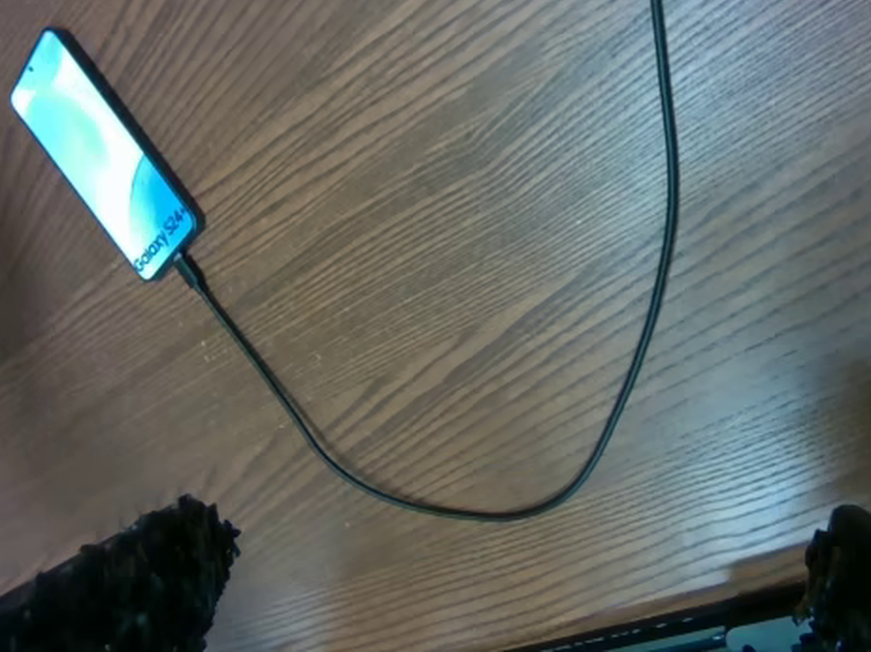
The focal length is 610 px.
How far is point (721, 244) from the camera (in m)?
0.289
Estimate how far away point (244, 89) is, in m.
0.355
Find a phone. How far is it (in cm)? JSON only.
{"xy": [70, 108], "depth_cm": 39.3}
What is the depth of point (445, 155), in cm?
32.4
